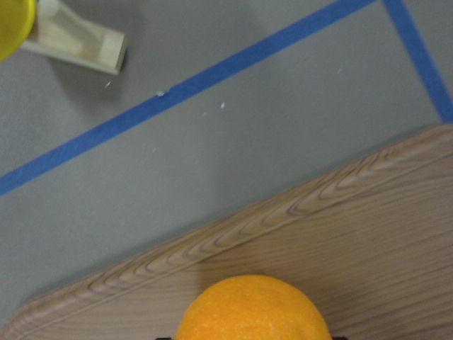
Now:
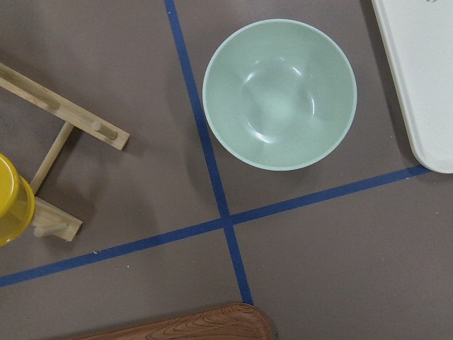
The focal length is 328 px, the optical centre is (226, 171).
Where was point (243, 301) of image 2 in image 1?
[444, 122]
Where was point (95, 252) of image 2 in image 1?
[161, 93]
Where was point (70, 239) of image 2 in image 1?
[113, 66]
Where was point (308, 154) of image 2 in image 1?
out of view
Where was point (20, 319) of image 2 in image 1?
[59, 236]
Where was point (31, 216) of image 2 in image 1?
[32, 14]
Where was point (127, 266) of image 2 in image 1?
[223, 105]
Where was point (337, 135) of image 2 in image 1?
out of view
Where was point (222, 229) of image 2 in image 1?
[380, 4]
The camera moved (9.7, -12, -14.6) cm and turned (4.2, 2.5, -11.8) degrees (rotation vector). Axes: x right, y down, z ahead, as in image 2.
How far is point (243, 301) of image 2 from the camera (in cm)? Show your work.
Match in image 1: (444, 122)
Lens distortion: small
Without the rotation = (444, 122) rotated by (-4.2, -2.5, 11.8) degrees = (426, 190)
Parallax in x = 426 - 243 = 183 px
Pixels from centre = 426 - 226 = 200 px
Depth = (focal length * move right - pixels from centre * move ahead) / parallax = (328 * 9.7 - 200 * (-14.6)) / 183 = (3181.6 - (-2920)) / 183 = 6101.6 / 183 = 33.3 cm
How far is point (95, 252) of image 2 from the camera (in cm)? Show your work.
Match in image 1: (161, 93)
Lens distortion: small
Without the rotation = (161, 93) rotated by (-4.2, -2.5, 11.8) degrees = (162, 104)
Parallax in y = 104 - 252 = -148 px
Pixels from centre = 104 - 171 = -67 px
Depth = (focal length * move down - pixels from centre * move ahead) / parallax = (328 * (-12) - (-67) * (-14.6)) / (-148) = (-3936 - 978.2) / (-148) = -4914.2 / (-148) = 33.2 cm
